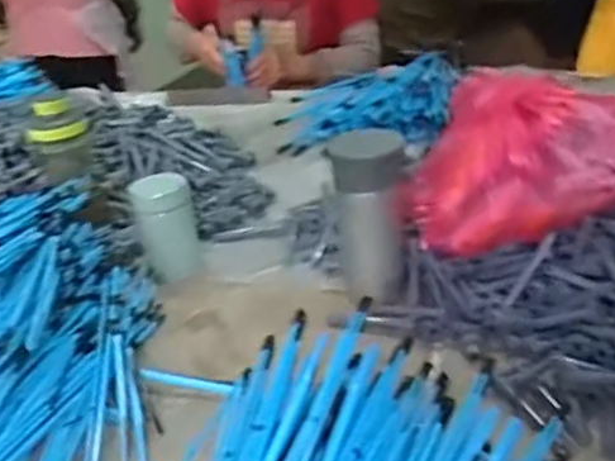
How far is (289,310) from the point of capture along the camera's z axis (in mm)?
755

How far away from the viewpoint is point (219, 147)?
1147mm

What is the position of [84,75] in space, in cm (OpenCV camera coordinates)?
(-72.4, -50.1, 237.2)

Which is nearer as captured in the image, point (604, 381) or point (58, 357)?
point (604, 381)

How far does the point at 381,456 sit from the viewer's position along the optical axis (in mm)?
448

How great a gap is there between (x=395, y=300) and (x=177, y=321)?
0.229m

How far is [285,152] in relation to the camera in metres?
1.170

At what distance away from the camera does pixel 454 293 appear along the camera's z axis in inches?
27.43

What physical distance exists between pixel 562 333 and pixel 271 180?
2.074 ft

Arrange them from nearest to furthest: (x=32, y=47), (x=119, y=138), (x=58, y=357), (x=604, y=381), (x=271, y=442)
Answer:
(x=271, y=442) < (x=604, y=381) < (x=58, y=357) < (x=119, y=138) < (x=32, y=47)

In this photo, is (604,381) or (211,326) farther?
(211,326)

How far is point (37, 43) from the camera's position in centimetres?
230.4

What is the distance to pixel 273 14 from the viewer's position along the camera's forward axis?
1.675 m

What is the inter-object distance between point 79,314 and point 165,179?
7.87 inches

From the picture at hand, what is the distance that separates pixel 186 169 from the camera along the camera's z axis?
3.347 ft

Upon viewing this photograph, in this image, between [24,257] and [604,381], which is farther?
[24,257]

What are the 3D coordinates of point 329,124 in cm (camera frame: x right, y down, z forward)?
(3.4, -16.2, 111.1)

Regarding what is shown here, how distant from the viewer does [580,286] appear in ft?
2.063

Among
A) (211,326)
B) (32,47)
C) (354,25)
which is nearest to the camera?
(211,326)

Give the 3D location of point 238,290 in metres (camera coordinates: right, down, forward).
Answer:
(-0.078, 0.068, 0.805)

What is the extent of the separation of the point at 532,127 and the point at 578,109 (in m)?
0.048

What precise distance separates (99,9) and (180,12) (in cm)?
54.8

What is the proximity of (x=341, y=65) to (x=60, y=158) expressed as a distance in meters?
0.921
